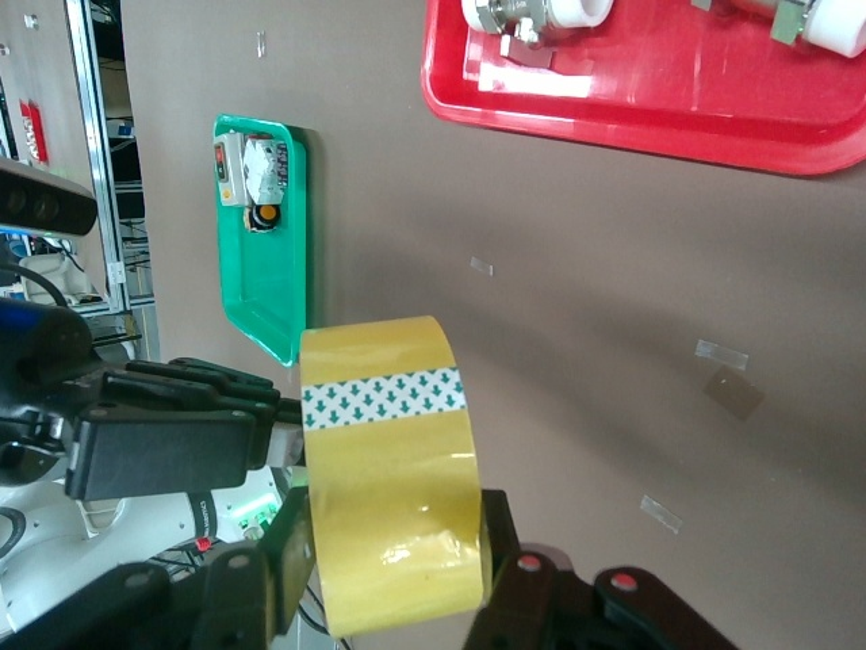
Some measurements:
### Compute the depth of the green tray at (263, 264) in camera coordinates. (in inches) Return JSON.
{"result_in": 32.4}

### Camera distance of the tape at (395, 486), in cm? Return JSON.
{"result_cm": 17.0}

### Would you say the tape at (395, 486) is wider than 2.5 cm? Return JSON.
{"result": true}

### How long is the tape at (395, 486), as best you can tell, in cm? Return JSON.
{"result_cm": 10.4}

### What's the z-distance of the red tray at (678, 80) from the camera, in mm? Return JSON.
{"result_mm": 312}

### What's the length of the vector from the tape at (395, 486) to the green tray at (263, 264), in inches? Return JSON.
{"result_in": 28.3}

